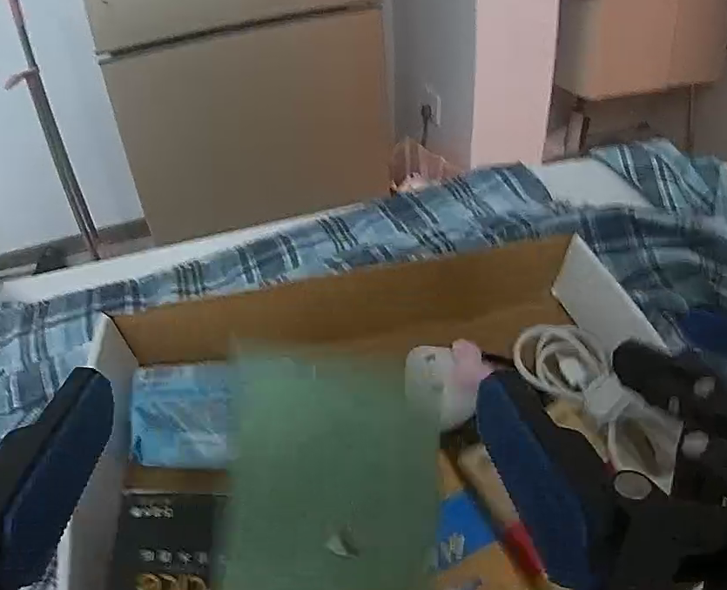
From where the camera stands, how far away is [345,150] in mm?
1053

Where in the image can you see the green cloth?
(327, 504)

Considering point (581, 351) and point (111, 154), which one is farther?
point (111, 154)

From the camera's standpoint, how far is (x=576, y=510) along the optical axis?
3.08 inches

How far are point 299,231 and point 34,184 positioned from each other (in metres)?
1.382

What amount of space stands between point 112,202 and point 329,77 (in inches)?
34.57

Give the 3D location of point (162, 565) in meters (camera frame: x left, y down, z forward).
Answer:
(0.060, 0.088, 0.146)

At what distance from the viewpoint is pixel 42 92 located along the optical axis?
909 millimetres

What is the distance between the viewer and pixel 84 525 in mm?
160

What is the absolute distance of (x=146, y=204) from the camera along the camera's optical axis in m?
0.977

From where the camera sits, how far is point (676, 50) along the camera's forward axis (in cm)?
128.5

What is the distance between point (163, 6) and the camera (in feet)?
2.452

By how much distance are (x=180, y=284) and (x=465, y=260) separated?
166 millimetres

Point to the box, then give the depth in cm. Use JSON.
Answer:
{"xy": [349, 312], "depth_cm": 26.1}

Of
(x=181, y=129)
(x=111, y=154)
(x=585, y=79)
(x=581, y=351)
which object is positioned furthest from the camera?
(x=111, y=154)

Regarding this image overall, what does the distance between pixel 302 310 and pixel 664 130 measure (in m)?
2.244

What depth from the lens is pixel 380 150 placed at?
1081 millimetres

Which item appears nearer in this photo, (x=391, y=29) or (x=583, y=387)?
(x=583, y=387)

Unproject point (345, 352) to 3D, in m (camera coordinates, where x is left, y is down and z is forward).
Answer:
(0.009, 0.029, 0.265)
